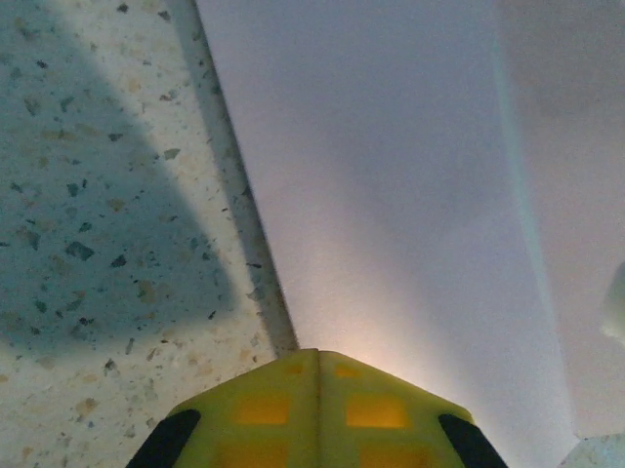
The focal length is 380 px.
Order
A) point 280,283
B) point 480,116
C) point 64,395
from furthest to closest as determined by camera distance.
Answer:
point 480,116
point 280,283
point 64,395

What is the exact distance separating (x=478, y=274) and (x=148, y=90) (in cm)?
11.5

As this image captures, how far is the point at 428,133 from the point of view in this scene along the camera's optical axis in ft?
0.398

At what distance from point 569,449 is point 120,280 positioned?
0.187 meters

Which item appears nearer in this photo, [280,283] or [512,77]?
[280,283]

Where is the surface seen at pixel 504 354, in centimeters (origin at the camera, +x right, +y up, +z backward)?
(7.1, -4.4, -13.9)

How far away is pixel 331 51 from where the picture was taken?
4.14 inches

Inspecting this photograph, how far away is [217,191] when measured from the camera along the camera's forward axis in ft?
0.298

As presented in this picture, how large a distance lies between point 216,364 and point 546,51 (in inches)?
6.64

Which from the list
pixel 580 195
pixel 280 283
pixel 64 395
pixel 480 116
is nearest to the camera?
pixel 64 395

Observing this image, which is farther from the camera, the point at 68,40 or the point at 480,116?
the point at 480,116

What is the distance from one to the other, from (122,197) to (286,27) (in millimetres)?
60

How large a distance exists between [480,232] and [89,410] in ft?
0.409

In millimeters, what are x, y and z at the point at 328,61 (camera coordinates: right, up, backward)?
(4, 47, -105)

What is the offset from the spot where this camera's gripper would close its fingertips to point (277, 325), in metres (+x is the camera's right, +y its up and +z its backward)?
(-0.010, 0.011, -0.005)

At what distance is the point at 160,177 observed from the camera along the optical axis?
0.278ft

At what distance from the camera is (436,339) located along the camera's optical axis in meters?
0.123

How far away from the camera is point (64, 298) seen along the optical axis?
0.077 metres

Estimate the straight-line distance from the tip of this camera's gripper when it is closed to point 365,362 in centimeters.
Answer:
2.2

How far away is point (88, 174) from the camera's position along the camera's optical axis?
0.257 ft

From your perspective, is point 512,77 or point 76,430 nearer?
point 76,430

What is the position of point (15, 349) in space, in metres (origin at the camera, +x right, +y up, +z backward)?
(-0.058, -0.022, -0.073)

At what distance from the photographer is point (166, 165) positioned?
0.086 m

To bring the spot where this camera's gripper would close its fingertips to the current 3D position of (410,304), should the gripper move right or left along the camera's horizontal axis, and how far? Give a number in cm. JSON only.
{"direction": "right", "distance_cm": 2.9}

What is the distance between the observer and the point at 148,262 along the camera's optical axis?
84 mm

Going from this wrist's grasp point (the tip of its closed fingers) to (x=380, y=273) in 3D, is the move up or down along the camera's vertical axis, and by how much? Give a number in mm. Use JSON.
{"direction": "up", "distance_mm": 22}

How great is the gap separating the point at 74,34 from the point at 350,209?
7.5 cm
